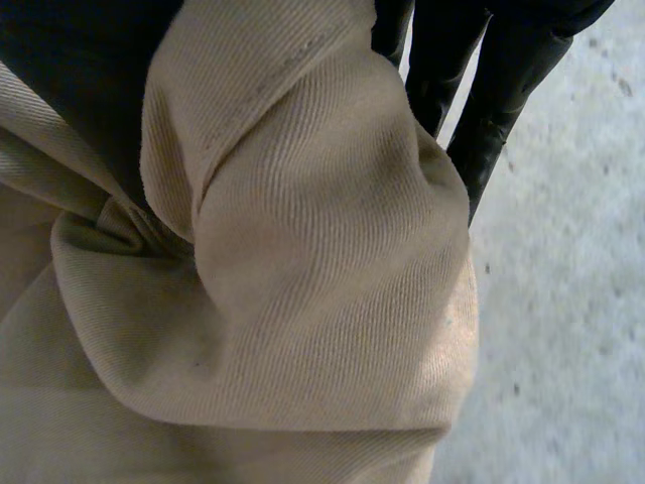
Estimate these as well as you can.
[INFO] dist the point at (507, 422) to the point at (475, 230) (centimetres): 21.3
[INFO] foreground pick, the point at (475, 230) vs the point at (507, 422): point at (507, 422)
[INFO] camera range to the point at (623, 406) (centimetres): 41.4
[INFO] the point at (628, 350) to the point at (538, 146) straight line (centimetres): 26.2
